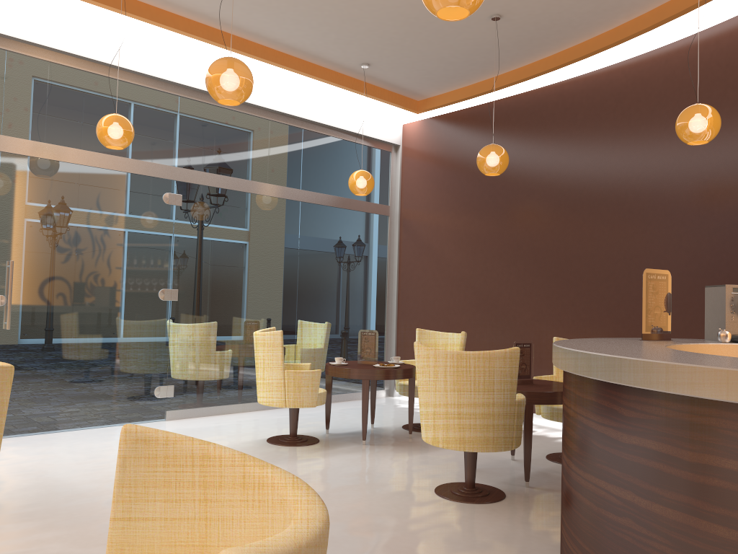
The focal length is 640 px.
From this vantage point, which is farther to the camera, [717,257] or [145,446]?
[717,257]

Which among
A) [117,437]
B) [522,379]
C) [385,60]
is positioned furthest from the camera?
[385,60]

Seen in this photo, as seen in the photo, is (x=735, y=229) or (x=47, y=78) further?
(x=47, y=78)

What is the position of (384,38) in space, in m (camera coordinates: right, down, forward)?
(0.16, -2.45, 6.58)

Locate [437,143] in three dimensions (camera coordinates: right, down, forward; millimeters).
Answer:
(913, -1774, 8479)

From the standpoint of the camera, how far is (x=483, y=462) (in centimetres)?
522

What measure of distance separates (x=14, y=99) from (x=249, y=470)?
5779mm

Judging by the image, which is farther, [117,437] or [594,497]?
[117,437]

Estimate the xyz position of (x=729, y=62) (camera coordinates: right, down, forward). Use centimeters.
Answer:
(309, -183, 547)

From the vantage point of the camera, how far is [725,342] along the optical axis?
365 cm

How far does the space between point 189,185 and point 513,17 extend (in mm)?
3680

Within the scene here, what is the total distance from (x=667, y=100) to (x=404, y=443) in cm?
404

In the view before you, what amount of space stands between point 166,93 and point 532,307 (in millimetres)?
4596

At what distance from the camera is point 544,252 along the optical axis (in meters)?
7.16

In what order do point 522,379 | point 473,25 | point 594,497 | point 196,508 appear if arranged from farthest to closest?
point 473,25 → point 522,379 → point 594,497 → point 196,508

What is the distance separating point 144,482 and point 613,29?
20.9ft

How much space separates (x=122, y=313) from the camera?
630 cm

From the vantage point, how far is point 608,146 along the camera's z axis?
657cm

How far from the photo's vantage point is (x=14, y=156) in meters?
5.66

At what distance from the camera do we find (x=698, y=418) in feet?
6.64

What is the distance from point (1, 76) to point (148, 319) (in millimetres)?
2556

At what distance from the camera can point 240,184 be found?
23.7ft

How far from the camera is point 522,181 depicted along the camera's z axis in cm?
745
